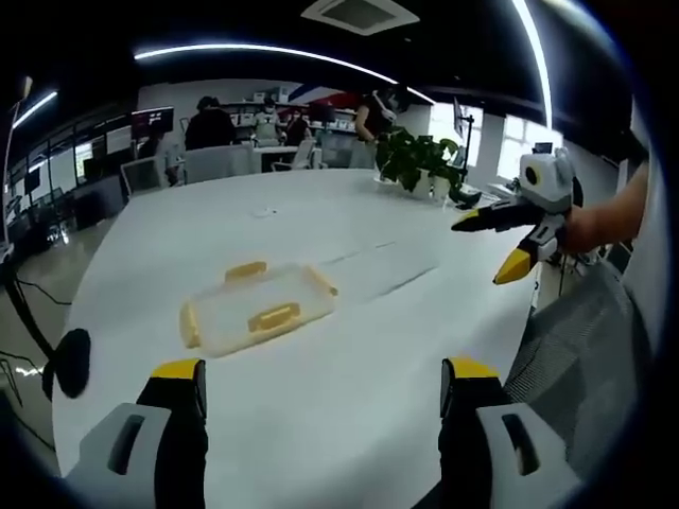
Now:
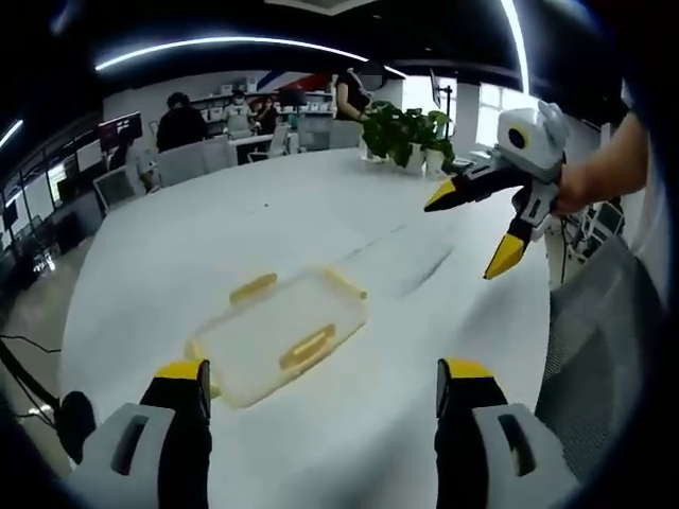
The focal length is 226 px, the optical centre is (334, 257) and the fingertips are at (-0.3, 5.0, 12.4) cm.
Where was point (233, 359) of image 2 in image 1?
[215, 321]
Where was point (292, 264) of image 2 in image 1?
[284, 259]
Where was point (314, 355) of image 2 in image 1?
[279, 325]
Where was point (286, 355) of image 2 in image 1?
[254, 319]
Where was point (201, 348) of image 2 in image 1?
[194, 310]
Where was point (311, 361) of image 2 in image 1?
[276, 329]
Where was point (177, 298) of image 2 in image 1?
[182, 272]
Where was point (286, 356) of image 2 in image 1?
[254, 319]
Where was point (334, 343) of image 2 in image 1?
[299, 321]
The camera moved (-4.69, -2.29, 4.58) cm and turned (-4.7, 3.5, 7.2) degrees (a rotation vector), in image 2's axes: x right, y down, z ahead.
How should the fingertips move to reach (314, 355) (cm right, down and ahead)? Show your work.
Match in image 1: (279, 325)
Lens distortion: small
Corrected for the turn = (279, 325) rotated by (4.7, -3.5, -7.2) degrees = (273, 313)
Disparity in y = 313 - 355 = -42 px
Pixels from centre = 313 - 257 = 56 px
Depth = (focal length · move down - pixels from centre · move ahead) / disparity = (226 · (-2.29) - 56 · 4.58) / (-42) = (-517.54 - 256.48) / (-42) = -774.02 / (-42) = 18.4 cm
Right of the camera ≈ -1.7 cm
Down from the camera ≈ 8.6 cm
Offset = (right, down, depth) - fingertips = (-1.7, 8.6, 18.4) - (-0.3, 5.0, 12.4) = (-1.4, 3.6, 6.0) cm
Between the fingers? no
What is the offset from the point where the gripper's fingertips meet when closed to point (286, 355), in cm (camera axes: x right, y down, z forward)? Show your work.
Match in image 1: (254, 319)
Lens distortion: small
Corrected for the turn = (254, 319) rotated by (4.7, -3.5, -7.2) degrees = (247, 311)
Disparity in y = 311 - 355 = -44 px
Pixels from centre = 311 - 257 = 54 px
Depth = (focal length · move down - pixels from centre · move ahead) / disparity = (226 · (-2.29) - 54 · 4.58) / (-44) = (-517.54 - 247.32) / (-44) = -764.86 / (-44) = 17.4 cm
Right of the camera ≈ -4.0 cm
Down from the camera ≈ 8.3 cm
Offset = (right, down, depth) - fingertips = (-4.0, 8.3, 17.4) - (-0.3, 5.0, 12.4) = (-3.7, 3.3, 5.0) cm
Between the fingers? no
